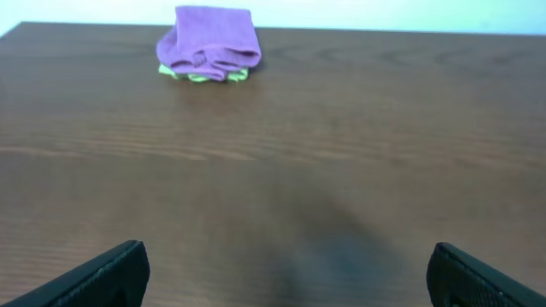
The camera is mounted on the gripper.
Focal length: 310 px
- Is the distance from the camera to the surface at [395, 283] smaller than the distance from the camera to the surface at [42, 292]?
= no
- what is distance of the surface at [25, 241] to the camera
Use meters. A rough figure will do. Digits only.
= 0.31
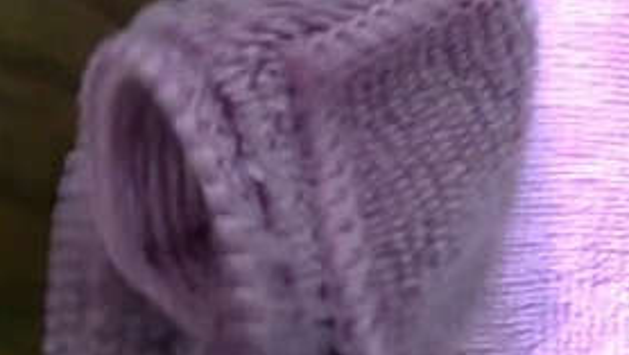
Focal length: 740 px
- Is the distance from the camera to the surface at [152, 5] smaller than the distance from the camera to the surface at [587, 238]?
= yes
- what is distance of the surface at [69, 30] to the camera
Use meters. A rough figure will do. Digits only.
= 0.08
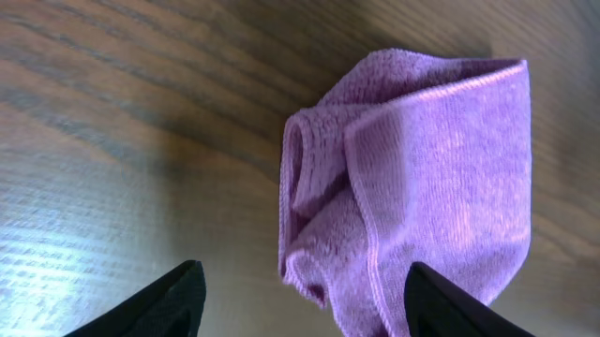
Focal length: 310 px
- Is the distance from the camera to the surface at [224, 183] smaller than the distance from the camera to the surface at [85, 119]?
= no
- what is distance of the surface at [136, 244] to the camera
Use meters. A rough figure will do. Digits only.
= 0.13
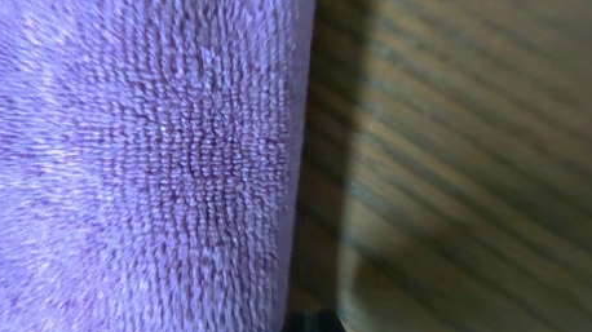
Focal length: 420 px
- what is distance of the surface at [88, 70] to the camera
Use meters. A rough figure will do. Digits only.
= 0.11
